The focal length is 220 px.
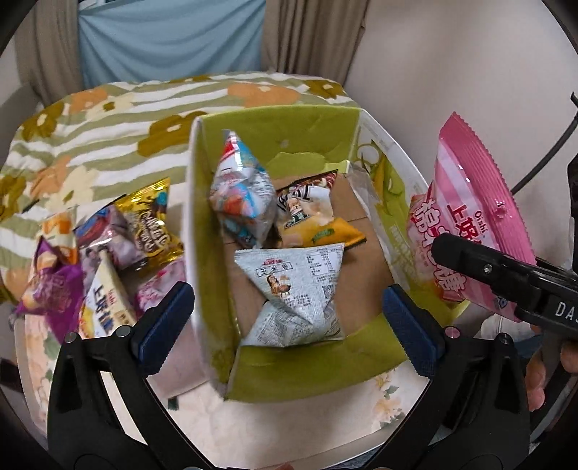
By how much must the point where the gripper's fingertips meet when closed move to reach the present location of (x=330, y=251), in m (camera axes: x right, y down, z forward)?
(0.045, -0.003, 0.114)

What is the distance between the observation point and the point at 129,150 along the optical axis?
622 millimetres

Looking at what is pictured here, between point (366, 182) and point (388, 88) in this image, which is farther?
point (388, 88)

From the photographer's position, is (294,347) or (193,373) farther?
(294,347)

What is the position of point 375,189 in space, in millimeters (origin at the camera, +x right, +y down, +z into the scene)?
(136, -52, 330)

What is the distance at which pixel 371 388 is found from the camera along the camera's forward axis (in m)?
0.219

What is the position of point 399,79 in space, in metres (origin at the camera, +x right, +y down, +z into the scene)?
(0.508, -0.660, 0.780)

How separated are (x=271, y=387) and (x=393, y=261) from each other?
24.5 centimetres

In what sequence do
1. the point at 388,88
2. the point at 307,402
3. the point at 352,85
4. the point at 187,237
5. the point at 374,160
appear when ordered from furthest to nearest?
1. the point at 352,85
2. the point at 388,88
3. the point at 374,160
4. the point at 307,402
5. the point at 187,237

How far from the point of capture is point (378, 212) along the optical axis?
330 millimetres

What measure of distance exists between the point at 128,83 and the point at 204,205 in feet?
4.547

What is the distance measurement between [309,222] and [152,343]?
219 millimetres

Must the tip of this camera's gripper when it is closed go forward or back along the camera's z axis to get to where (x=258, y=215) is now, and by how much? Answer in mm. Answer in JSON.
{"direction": "forward", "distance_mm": 89}

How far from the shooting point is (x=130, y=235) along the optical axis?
23.1 cm

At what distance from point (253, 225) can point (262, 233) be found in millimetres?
19

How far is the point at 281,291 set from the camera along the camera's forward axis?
0.715 feet

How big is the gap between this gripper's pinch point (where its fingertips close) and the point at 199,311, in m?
0.070

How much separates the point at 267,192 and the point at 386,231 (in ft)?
0.626

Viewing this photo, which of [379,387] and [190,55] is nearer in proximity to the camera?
[379,387]

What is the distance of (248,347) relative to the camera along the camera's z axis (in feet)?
0.704

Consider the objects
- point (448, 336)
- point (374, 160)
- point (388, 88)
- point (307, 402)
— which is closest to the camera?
point (448, 336)

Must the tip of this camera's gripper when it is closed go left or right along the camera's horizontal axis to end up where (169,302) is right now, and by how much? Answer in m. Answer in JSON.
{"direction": "left", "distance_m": 0.053}

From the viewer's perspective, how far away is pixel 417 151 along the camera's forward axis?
772mm

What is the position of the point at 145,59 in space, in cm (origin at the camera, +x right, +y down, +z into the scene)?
(-92.9, -104.1, 90.5)

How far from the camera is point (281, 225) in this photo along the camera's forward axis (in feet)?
0.883

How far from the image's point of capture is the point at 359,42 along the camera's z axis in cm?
98.9

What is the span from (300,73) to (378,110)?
0.615 meters
